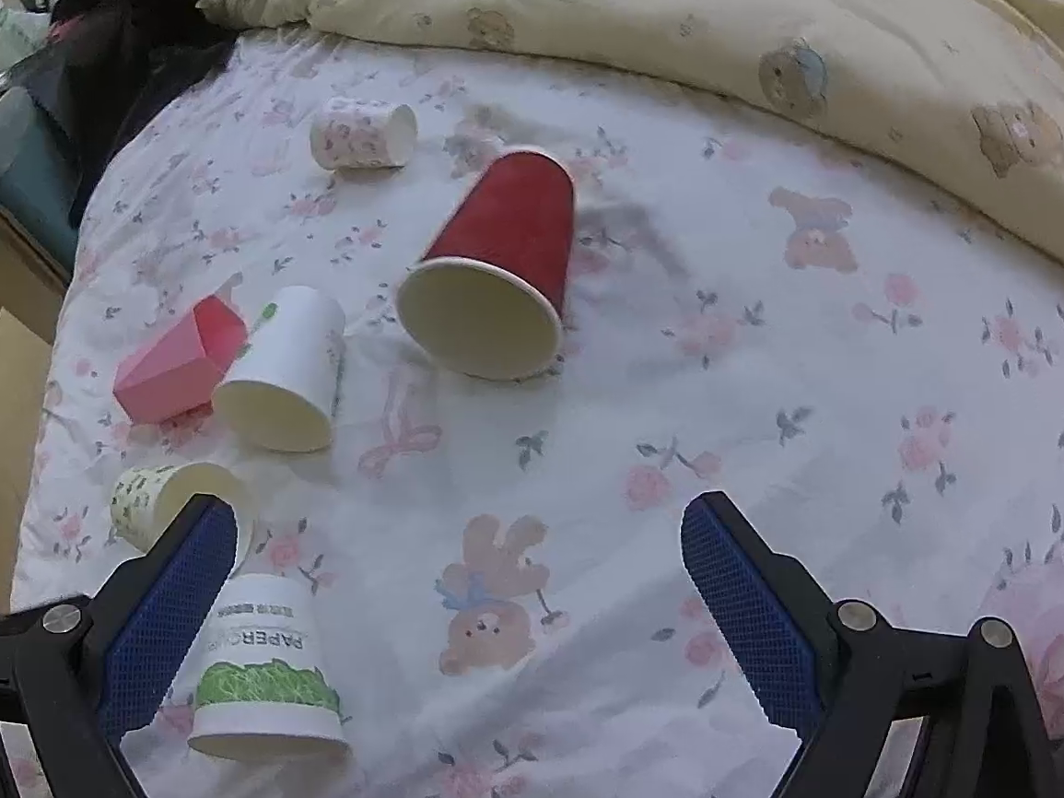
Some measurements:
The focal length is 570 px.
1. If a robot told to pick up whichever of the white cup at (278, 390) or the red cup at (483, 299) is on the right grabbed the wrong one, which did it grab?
the white cup
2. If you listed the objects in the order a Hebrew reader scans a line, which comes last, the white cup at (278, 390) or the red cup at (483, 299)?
the white cup
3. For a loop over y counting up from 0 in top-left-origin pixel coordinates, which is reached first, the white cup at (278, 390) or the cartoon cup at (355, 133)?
the cartoon cup
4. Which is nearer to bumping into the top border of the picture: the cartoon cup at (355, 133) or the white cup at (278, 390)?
the cartoon cup
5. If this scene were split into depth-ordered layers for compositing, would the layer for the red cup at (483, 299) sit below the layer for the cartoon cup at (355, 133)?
no
